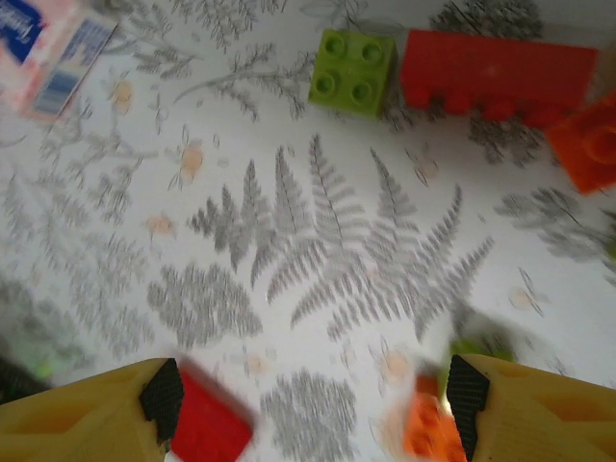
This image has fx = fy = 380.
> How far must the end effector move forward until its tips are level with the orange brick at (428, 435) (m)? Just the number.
0.046
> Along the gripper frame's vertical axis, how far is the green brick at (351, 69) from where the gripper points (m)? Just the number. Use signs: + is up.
+0.066
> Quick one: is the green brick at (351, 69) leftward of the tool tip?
Nope.
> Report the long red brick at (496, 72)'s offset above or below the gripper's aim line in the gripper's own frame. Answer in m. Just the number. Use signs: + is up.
+0.067
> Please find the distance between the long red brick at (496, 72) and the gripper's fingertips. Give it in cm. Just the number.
12.0
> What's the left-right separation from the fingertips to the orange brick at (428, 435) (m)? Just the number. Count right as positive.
+0.054
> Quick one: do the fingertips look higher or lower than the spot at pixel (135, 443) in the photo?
Higher.
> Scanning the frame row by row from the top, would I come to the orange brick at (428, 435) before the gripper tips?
Nope.
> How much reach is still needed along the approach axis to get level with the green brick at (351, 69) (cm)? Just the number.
10.2
